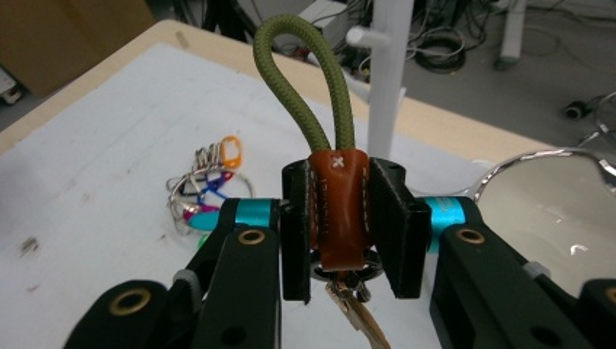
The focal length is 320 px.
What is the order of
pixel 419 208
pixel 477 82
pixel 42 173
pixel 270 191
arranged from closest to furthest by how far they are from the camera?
pixel 419 208 → pixel 270 191 → pixel 42 173 → pixel 477 82

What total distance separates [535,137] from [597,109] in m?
0.22

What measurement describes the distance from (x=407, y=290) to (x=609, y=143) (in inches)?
52.53

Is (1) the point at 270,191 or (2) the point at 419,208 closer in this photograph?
(2) the point at 419,208

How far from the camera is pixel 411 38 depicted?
4.844 feet

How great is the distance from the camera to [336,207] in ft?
0.32

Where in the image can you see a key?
(355, 311)

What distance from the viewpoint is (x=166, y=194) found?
0.37 m

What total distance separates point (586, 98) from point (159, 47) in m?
1.43

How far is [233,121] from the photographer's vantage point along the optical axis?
42.0 cm

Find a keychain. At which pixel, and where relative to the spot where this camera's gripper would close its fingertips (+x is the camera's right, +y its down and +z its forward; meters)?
(334, 208), offset (-0.001, 0.004, -0.016)

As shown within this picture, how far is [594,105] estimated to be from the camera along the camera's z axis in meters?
1.08

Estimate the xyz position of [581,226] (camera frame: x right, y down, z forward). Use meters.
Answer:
(0.212, 0.040, 0.242)

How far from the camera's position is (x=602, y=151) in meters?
0.99

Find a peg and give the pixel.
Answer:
(362, 37)

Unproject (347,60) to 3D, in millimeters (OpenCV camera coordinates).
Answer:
(183, -516, 1433)

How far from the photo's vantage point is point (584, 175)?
21.6 cm

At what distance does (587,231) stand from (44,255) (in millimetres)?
513

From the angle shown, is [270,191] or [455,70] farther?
[455,70]

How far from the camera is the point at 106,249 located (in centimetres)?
33.5
